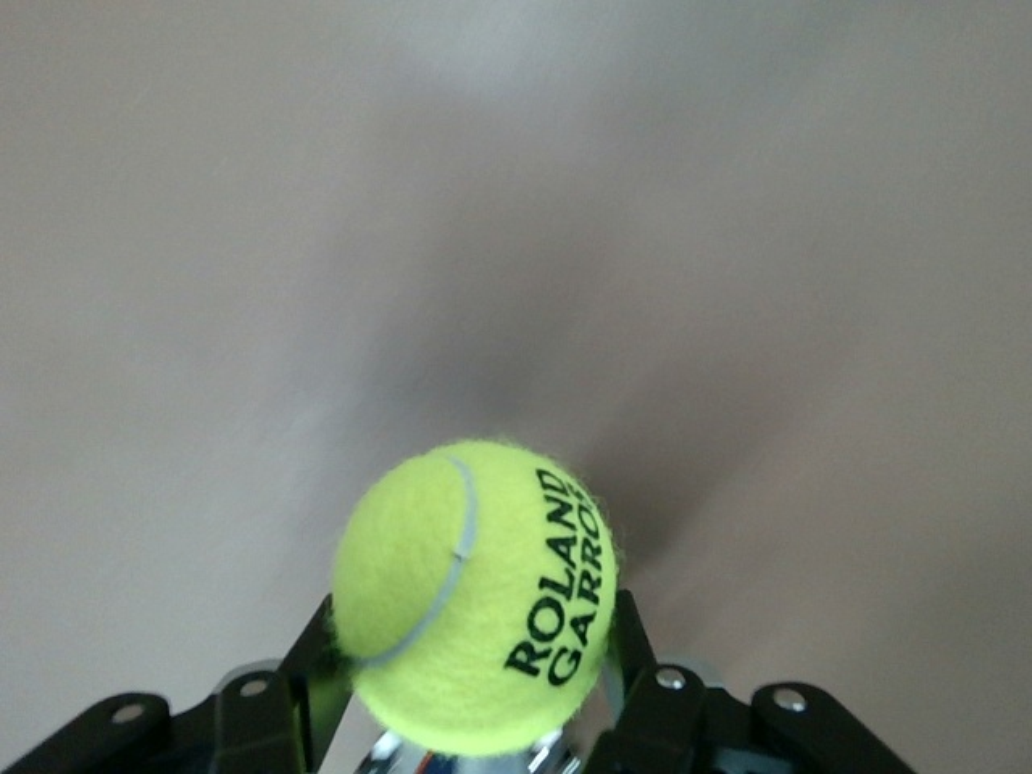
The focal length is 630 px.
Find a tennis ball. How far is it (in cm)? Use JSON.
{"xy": [474, 571], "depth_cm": 12.0}
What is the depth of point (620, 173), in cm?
29.3
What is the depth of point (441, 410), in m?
0.35
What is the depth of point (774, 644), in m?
0.43
